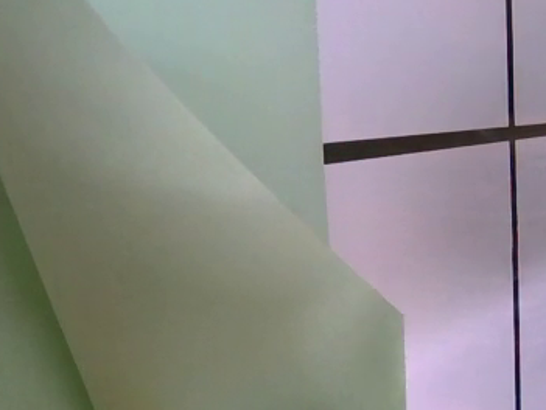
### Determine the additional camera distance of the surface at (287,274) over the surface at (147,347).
about 0.020 m

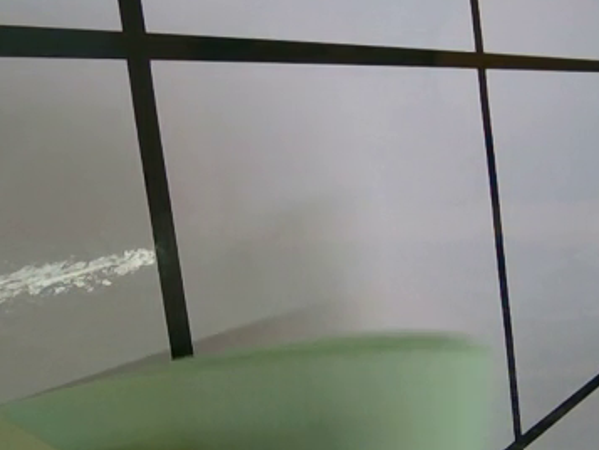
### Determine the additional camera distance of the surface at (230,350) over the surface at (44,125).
about 0.021 m

